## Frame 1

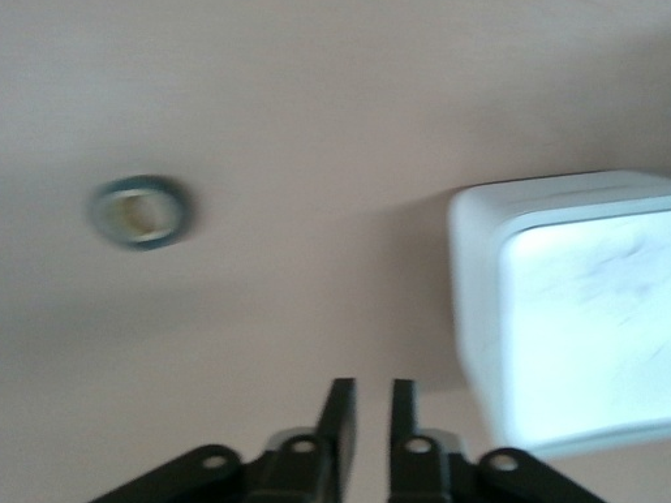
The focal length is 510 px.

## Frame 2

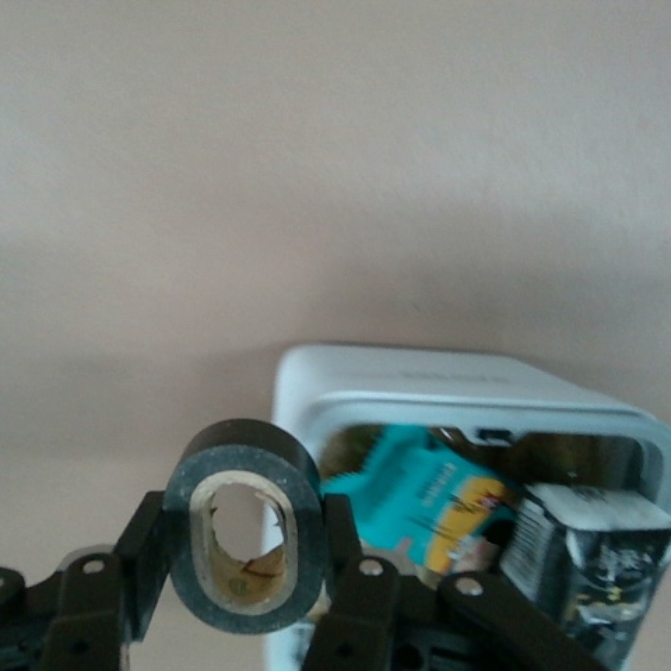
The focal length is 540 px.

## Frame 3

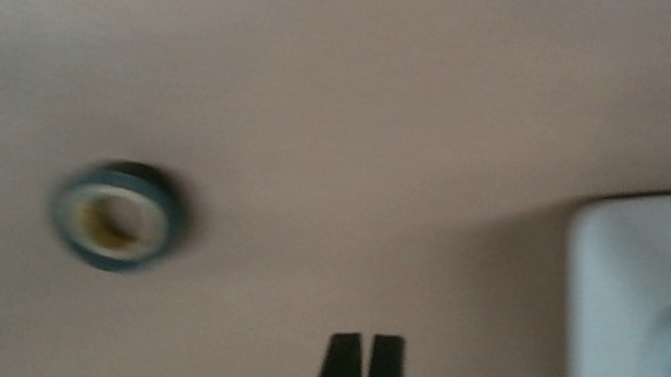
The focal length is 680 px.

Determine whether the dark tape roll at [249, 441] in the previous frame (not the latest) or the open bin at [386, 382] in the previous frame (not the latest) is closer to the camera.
The dark tape roll sits closer.

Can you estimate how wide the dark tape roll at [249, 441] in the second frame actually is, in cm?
4.2 cm wide.

